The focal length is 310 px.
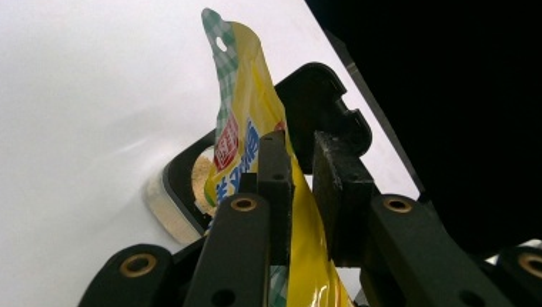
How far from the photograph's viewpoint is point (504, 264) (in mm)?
61

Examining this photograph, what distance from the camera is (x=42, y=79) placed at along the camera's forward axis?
0.24 m

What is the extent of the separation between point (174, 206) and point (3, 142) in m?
0.14

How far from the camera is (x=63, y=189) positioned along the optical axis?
0.24 meters

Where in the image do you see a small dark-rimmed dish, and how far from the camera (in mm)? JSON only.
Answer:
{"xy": [184, 196], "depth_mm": 204}

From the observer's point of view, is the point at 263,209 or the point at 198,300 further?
the point at 263,209

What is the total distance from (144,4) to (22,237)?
236mm

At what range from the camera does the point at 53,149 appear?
0.24 metres

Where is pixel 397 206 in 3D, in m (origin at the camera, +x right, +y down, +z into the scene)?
(0.031, 0.013, 0.076)

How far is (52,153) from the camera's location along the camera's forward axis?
0.24 metres

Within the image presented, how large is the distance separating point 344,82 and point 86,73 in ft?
1.10

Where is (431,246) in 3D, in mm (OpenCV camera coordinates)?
(32, 18, 61)

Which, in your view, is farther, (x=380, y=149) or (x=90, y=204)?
(x=380, y=149)

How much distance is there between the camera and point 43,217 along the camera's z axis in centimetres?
22.4

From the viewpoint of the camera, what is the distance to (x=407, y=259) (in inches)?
2.26

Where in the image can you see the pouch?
(253,146)

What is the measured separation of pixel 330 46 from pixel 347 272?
31.8cm

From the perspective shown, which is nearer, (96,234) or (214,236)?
(214,236)

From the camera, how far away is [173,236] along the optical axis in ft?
0.88
